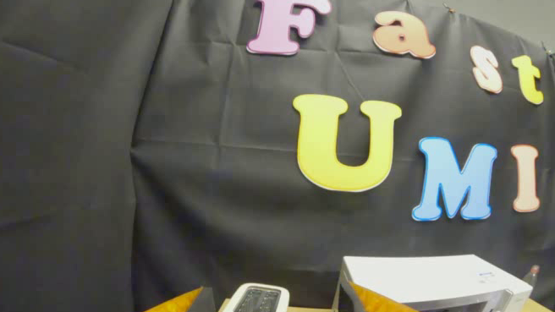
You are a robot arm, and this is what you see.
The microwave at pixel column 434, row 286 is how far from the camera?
Around 43.7 cm
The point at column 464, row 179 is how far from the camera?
Around 79.1 cm
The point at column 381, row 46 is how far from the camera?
Around 88.0 cm
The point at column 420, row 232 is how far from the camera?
Around 78.1 cm
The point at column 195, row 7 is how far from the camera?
Around 89.9 cm
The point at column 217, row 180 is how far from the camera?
Around 78.9 cm
